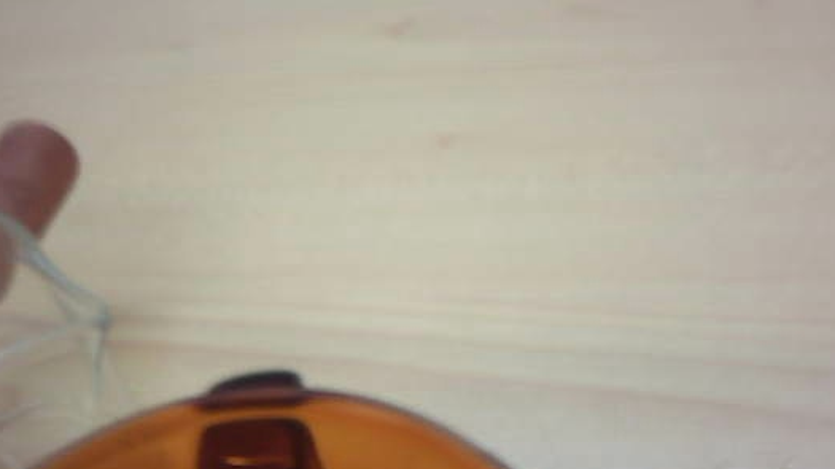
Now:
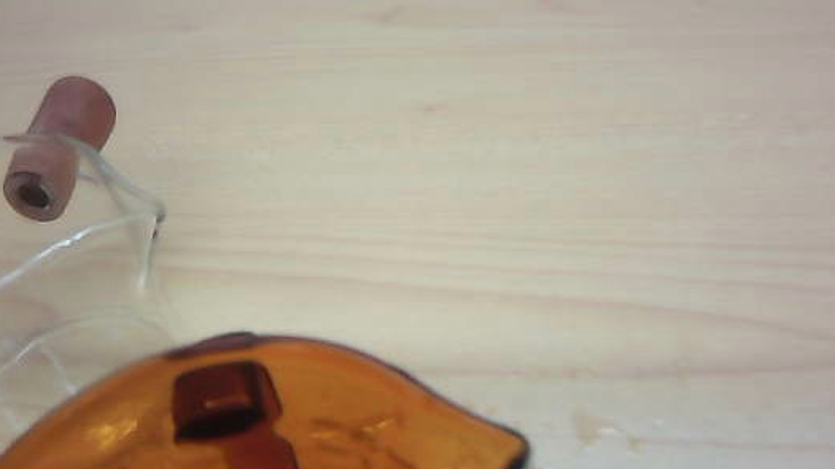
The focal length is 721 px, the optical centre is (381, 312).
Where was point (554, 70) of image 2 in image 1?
[590, 92]
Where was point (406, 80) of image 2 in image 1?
[420, 105]
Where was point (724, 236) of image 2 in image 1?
[815, 304]
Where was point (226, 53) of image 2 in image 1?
[219, 76]
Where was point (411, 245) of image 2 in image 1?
[429, 315]
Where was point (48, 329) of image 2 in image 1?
[1, 425]
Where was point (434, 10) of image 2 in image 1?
[450, 22]
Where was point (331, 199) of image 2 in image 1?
[335, 255]
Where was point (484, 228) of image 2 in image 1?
[516, 292]
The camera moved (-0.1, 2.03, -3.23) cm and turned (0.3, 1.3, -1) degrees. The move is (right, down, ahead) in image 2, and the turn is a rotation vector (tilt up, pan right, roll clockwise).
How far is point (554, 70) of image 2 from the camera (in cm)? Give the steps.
In image 1: (590, 92)
Lens distortion: small
Without the rotation = (590, 92) rotated by (-0.3, -1.3, 1) degrees = (576, 101)
Shift in y = 101 - 70 = 31 px
Pixels from centre = 101 - 312 = -211 px
Depth = (focal length * move down - pixels from centre * move ahead) / shift = (721 * 2.03 - (-211) * (-3.23)) / 31 = (1463.63 - 681.53) / 31 = 782.1 / 31 = 25.2 cm
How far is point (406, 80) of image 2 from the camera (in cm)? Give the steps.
In image 1: (420, 105)
Lens distortion: small
Without the rotation = (420, 105) rotated by (-0.3, -1.3, 1) degrees = (407, 110)
Shift in y = 110 - 80 = 30 px
Pixels from centre = 110 - 312 = -202 px
Depth = (focal length * move down - pixels from centre * move ahead) / shift = (721 * 2.03 - (-202) * (-3.23)) / 30 = (1463.63 - 652.46) / 30 = 811.17 / 30 = 27.0 cm
